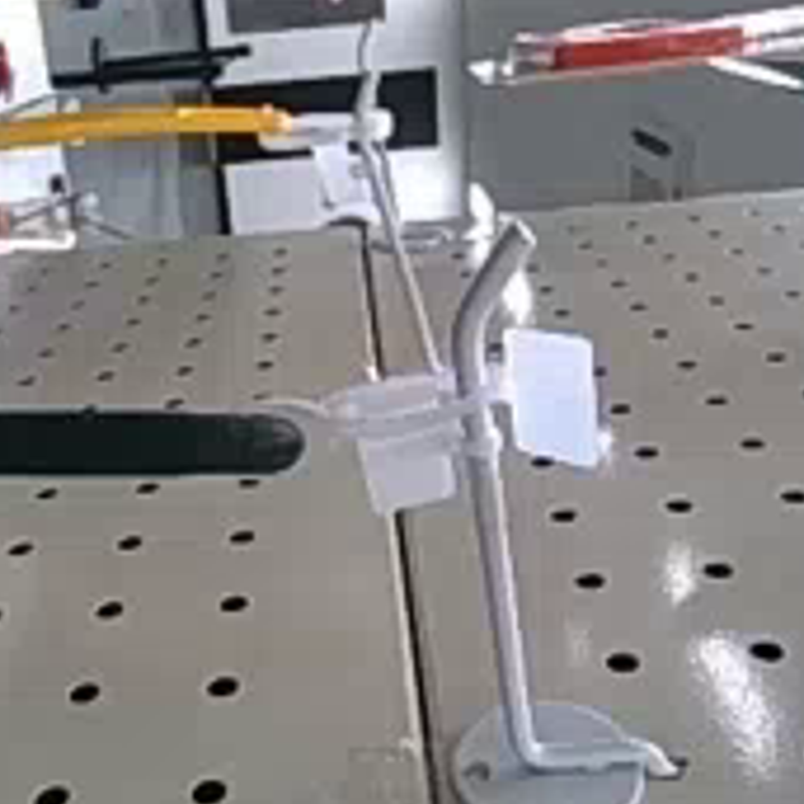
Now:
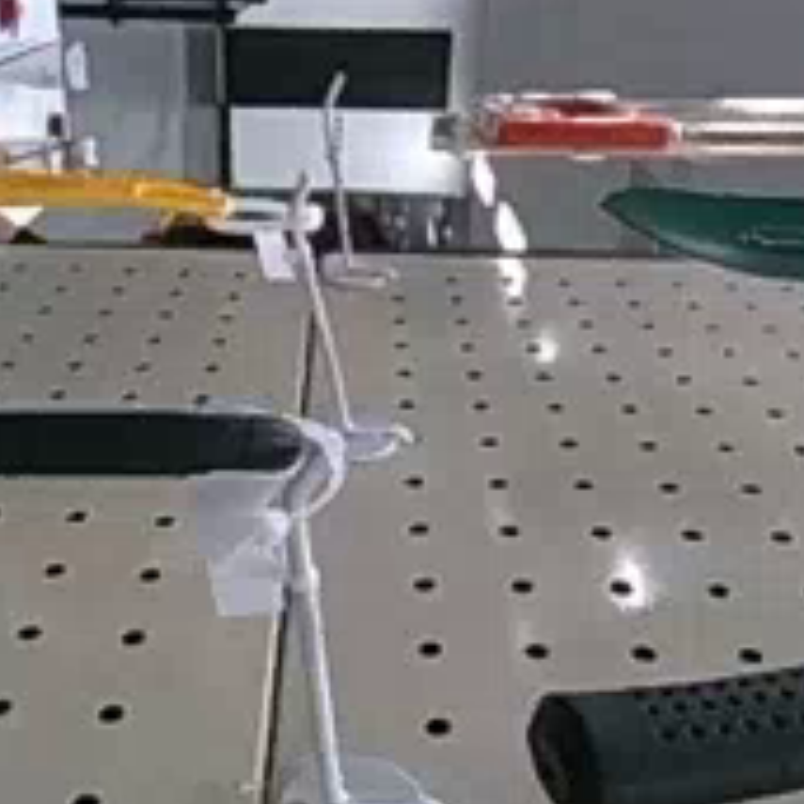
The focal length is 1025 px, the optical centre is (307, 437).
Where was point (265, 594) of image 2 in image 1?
[434, 475]
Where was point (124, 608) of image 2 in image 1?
[217, 575]
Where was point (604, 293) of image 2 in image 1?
[679, 228]
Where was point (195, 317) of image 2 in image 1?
[241, 293]
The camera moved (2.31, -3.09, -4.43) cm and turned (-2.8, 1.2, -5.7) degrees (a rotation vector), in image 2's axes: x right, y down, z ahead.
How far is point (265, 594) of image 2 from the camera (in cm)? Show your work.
Match in image 1: (434, 475)
Lens distortion: small
Corrected for the turn = (434, 475) rotated by (2.8, -1.2, 5.7) degrees = (410, 436)
Parallax in y = 436 - 594 = -158 px
Pixels from centre = 436 - 437 = -1 px
Depth = (focal length · move down - pixels from centre · move ahead) / parallax = (1025 · (-3.09) - (-1) · (-4.43)) / (-158) = (-3167.25 - 4.43) / (-158) = -3171.68 / (-158) = 20.1 cm
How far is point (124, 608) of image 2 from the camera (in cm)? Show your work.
Match in image 1: (217, 575)
Lens distortion: small
Corrected for the turn = (217, 575) rotated by (2.8, -1.2, 5.7) degrees = (185, 514)
Parallax in y = 514 - 608 = -94 px
Pixels from centre = 514 - 437 = 77 px
Depth = (focal length · move down - pixels from centre · move ahead) / parallax = (1025 · (-3.09) - 77 · (-4.43)) / (-94) = (-3167.25 - (-341.11)) / (-94) = -2826.14 / (-94) = 30.1 cm
